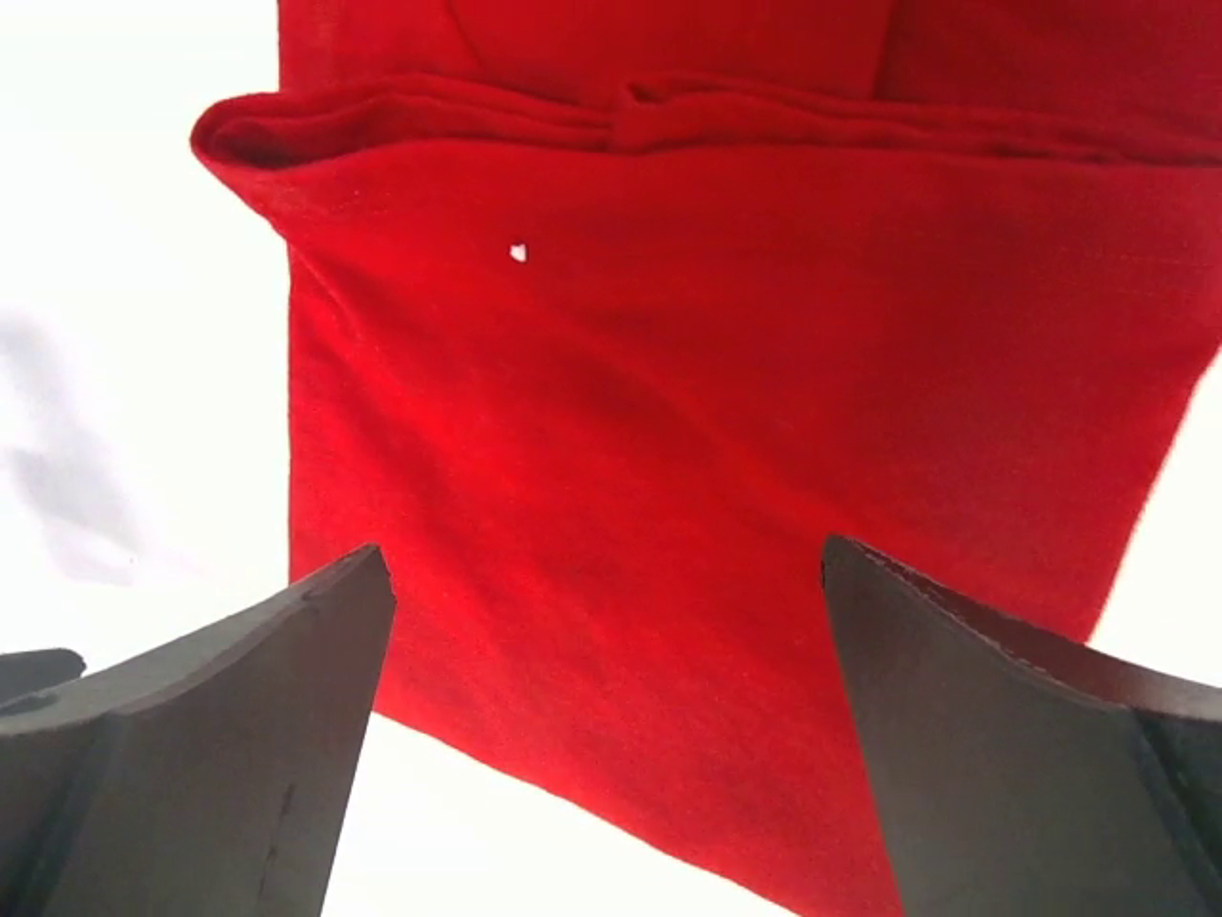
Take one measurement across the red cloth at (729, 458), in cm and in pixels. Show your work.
Actual span ≈ 24.3 cm
Edges: (291, 458), (1165, 458)
Span in the image = 1165 - 291 = 874 px
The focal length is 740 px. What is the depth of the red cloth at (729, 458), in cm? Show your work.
Distance = focal length · actual span / span in the image = 740 · 24.3 / 874 = 20.6 cm
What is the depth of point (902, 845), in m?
0.111
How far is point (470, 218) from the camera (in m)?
0.189
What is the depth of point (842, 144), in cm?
15.8
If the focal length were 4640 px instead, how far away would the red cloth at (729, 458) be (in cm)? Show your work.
Distance = focal length · actual span / span in the image = 4640 · 24.3 / 874 = 129.0 cm
